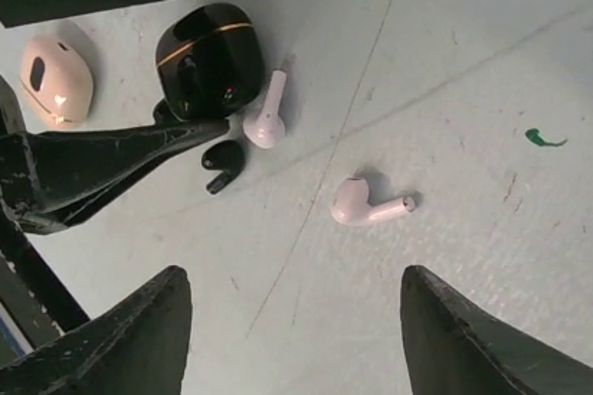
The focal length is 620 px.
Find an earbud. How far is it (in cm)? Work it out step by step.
Pixel: (356, 212)
Edges: (335, 195), (400, 217)
Size in pixels = sqrt((400 - 335)^2 + (217 - 195)^2) = 69 px
Physical size: about 2.5 cm
Distance = focal length * physical size / size in pixels = 620 * 2.5 / 69 = 22.5 cm
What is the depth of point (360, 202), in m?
0.23
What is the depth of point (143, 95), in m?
0.32
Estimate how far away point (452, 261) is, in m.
0.22
